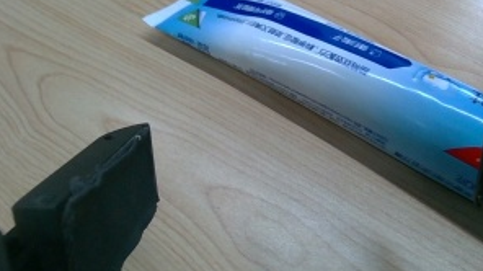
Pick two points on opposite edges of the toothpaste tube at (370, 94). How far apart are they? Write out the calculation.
Actual size ~ 3.6 cm
Endpoints: (353, 132), (391, 50)
Size in pixels = sqrt((391 - 353)**2 + (132 - 50)**2) = 90 px
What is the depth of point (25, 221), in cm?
5.6
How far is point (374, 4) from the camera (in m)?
0.21
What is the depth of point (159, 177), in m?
0.14
